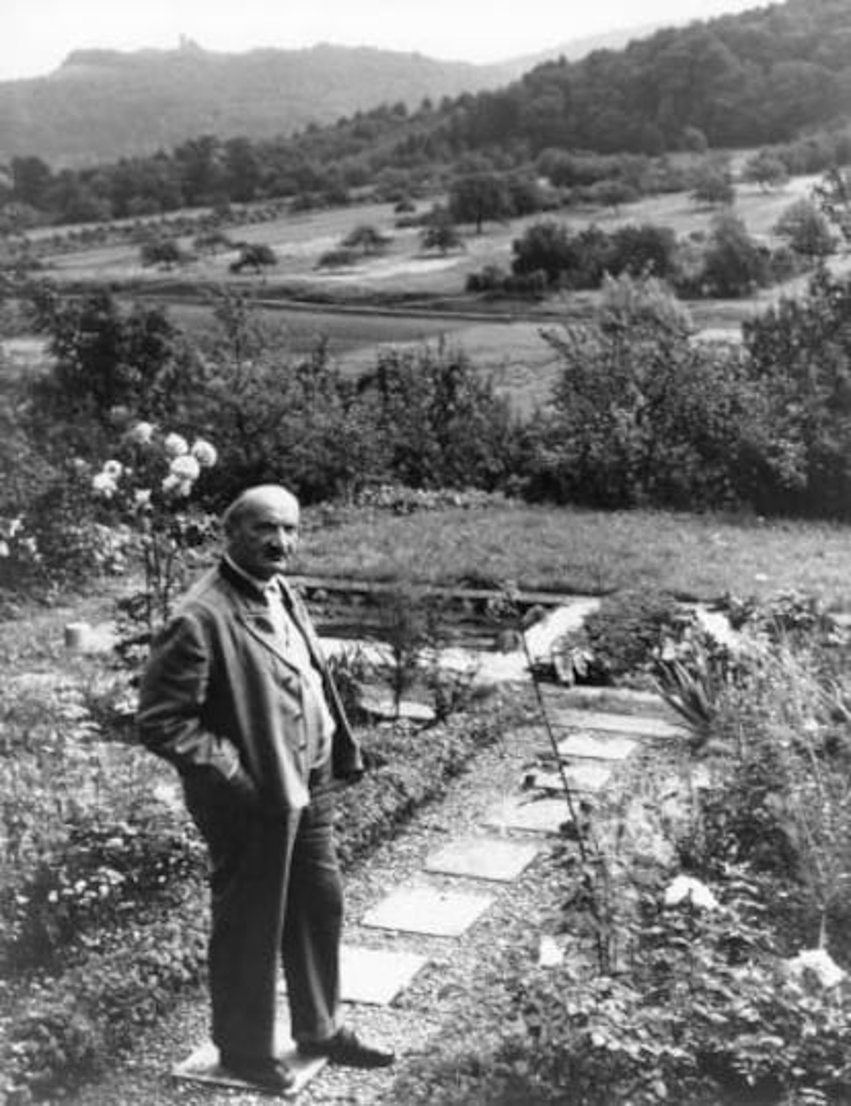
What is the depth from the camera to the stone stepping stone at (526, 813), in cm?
769.5
